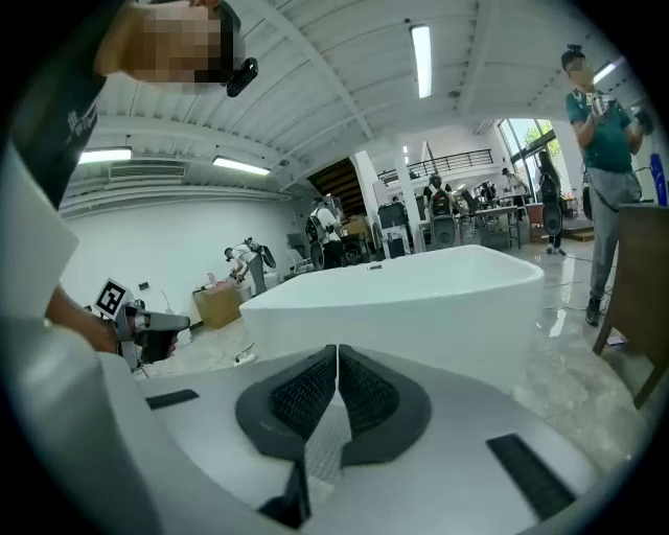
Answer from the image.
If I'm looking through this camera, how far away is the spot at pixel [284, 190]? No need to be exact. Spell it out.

four hundred twenty-two centimetres

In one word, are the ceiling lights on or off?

On

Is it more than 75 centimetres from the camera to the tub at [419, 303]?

no

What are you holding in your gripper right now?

I'm not holding anything; my gripper is empty.

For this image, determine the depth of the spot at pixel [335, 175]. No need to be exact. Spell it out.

four hundred one centimetres

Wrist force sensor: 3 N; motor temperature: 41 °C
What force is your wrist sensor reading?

My wrist force sensor reads 3 N.

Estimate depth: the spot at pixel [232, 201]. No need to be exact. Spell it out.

three hundred forty-two centimetres

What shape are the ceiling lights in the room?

Long and straight

